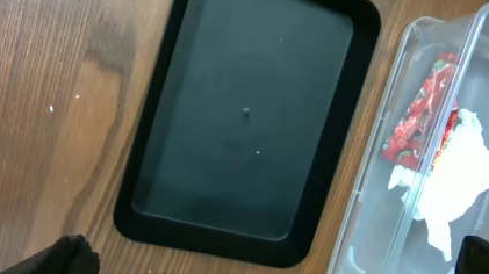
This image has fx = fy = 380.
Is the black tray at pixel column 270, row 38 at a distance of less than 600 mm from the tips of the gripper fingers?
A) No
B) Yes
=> B) Yes
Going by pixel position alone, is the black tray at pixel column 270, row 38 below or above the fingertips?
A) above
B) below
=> A) above
